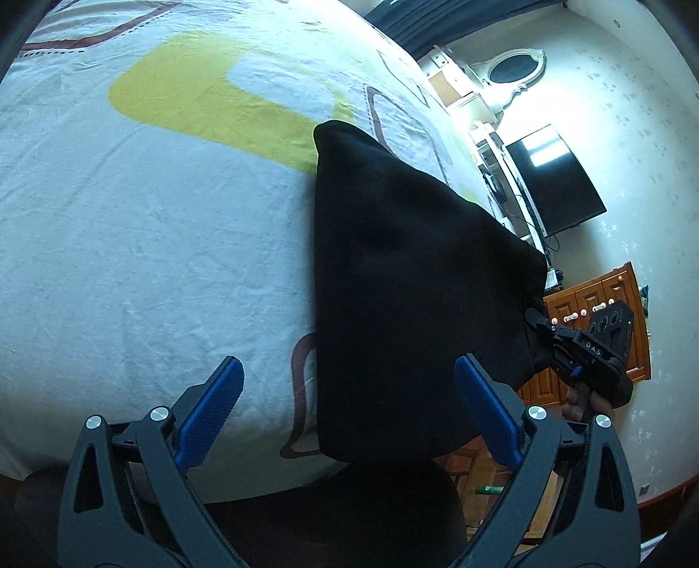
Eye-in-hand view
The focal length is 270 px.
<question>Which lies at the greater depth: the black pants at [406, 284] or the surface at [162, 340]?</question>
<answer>The black pants at [406, 284]</answer>
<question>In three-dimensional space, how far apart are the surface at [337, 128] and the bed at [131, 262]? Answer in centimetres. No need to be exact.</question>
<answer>19 cm</answer>
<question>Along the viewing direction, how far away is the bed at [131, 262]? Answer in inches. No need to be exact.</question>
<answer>4 in</answer>
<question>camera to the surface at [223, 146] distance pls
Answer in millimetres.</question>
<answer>154 mm</answer>
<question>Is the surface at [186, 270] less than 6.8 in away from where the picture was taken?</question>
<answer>Yes</answer>
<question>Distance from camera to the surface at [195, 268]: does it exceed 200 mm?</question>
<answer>No</answer>
